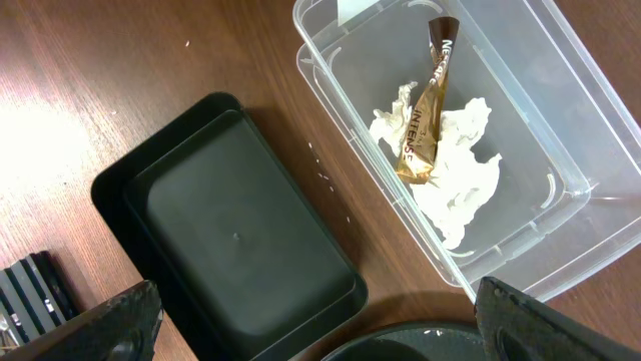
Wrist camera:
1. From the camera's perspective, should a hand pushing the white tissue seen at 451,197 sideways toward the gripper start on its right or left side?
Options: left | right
right
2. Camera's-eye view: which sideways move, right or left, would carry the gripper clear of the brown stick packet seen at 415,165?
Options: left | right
left
